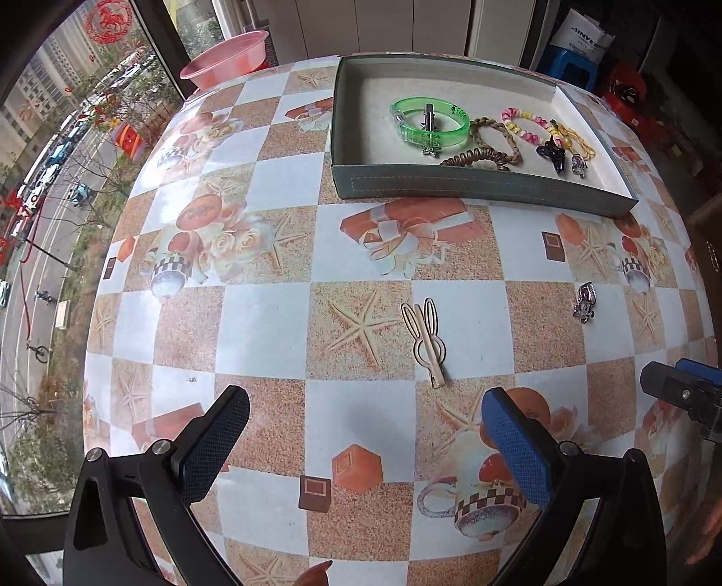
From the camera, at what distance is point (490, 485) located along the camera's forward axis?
0.14 meters

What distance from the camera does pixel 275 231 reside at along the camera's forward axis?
196 mm

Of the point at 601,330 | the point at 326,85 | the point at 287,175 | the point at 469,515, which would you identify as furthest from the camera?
the point at 326,85

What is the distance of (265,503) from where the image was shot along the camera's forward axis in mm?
141

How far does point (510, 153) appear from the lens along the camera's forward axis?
0.668 ft

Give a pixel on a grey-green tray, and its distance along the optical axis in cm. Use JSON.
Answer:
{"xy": [487, 187], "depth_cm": 17.8}

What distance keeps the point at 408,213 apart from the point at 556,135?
0.21 m

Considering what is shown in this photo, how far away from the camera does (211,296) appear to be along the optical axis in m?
0.18

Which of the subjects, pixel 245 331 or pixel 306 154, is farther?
pixel 306 154

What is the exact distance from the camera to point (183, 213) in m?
0.21

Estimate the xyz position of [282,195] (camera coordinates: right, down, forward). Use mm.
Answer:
(-66, -91, 206)

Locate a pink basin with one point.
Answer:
(226, 58)

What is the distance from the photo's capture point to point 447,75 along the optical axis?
24.0 centimetres

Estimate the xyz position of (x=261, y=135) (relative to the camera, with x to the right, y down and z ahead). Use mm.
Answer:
(-107, -180, 235)

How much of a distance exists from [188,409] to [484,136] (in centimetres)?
34.0

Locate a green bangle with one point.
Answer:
[429,120]

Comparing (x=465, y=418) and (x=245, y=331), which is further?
(x=245, y=331)

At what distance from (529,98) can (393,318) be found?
35.1cm

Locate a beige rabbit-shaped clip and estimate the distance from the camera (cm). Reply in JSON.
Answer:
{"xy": [427, 341], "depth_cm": 16.4}

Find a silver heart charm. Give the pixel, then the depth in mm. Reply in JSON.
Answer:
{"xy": [585, 302], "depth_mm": 160}

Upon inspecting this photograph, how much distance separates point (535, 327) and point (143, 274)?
326 millimetres

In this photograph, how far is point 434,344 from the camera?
165mm
